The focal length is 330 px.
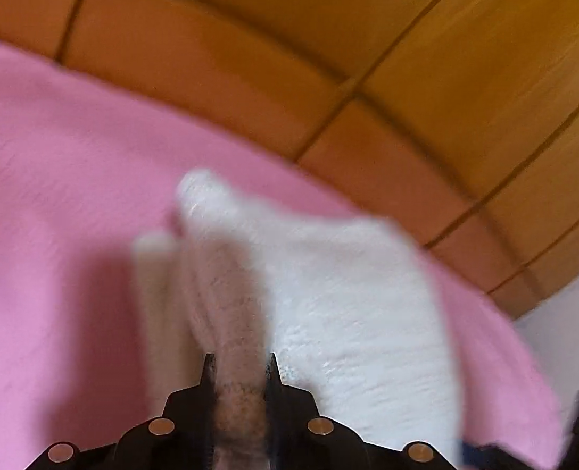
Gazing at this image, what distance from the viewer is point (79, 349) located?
14.0cm

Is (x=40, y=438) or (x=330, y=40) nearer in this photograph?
(x=40, y=438)

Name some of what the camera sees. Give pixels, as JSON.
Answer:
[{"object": "white knitted garment", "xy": [347, 312]}]

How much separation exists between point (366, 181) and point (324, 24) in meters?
0.277

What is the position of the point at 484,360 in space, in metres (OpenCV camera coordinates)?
(0.388, 0.221, 0.525)

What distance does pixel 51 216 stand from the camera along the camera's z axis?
17.9 cm

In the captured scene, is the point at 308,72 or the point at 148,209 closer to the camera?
the point at 148,209

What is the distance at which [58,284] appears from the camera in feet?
0.504

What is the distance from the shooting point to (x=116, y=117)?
0.309 m

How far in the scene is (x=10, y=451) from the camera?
0.083m

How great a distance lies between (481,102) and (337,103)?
0.253m

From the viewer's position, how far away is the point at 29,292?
5.46 inches

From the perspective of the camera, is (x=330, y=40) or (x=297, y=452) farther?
(x=330, y=40)

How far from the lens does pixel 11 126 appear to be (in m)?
0.204

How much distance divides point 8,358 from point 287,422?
14.3cm

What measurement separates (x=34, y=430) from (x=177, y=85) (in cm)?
43.1

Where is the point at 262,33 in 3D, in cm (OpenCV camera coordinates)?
(-2.4, -26.3, 37.1)

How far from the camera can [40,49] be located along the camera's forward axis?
308 mm
